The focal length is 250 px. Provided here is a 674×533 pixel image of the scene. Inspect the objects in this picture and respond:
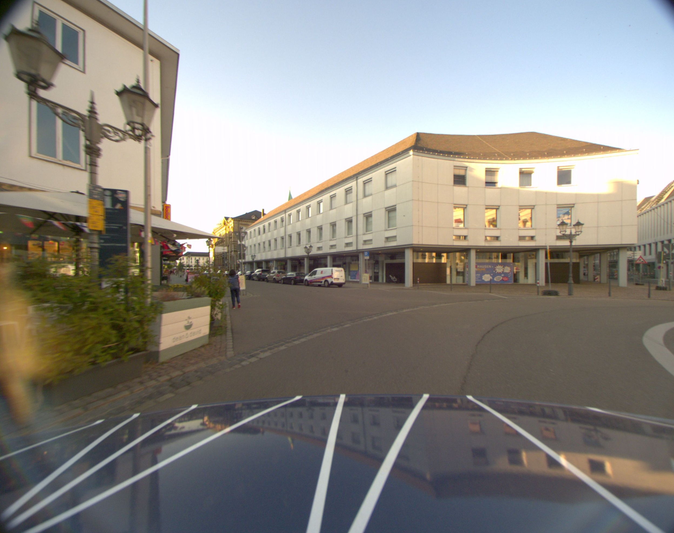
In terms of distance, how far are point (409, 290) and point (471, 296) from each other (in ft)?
18.1

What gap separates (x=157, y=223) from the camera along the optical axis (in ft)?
21.7

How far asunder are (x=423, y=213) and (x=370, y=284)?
9.54 m

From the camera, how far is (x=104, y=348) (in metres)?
2.98

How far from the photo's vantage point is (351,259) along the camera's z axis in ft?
138

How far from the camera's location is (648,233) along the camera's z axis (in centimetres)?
4550

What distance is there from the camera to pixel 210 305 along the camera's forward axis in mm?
5673

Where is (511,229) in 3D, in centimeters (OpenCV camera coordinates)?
(1601, -338, 2212)

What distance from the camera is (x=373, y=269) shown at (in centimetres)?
2937

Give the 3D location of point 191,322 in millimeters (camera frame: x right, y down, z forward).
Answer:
(-2749, 1070, 4756)

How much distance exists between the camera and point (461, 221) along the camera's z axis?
22274 mm

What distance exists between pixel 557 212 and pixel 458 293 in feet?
46.2

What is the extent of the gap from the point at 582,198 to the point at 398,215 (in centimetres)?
1631

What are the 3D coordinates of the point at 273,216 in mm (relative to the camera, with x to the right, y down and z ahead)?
(-12953, -10282, 51219)

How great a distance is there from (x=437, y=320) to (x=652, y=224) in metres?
67.0

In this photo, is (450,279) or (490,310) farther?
(450,279)

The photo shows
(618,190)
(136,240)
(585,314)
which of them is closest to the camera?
(136,240)

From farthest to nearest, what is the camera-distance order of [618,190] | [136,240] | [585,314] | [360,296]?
[618,190], [360,296], [585,314], [136,240]

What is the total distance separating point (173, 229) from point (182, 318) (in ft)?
10.9

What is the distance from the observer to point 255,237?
57.0 meters

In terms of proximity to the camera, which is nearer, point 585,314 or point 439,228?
point 585,314

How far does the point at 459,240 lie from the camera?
2368 centimetres

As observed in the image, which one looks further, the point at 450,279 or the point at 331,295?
the point at 450,279
